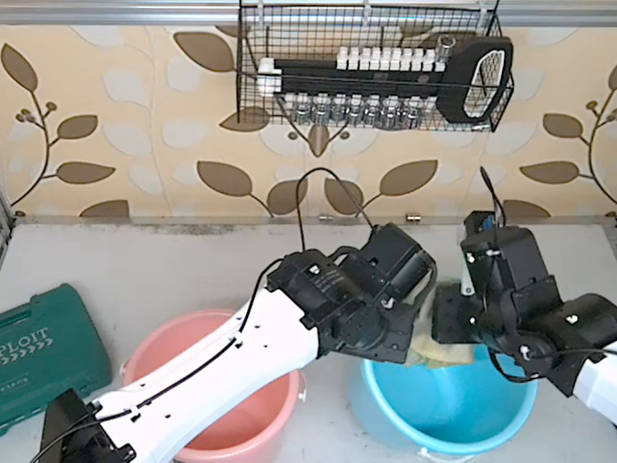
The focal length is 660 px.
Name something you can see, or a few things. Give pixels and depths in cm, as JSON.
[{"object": "black socket holder rail", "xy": [396, 86], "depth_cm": 87.1}]
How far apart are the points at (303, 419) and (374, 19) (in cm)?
58.8
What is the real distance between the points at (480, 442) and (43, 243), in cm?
85.7
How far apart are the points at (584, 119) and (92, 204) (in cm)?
88.5
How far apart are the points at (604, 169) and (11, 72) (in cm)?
102.0
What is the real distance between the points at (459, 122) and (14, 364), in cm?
73.1
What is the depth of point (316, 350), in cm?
53.4
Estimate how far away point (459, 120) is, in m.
0.906
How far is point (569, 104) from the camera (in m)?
1.073
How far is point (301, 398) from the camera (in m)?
0.804
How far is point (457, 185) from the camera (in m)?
1.204
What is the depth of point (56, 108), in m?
1.084
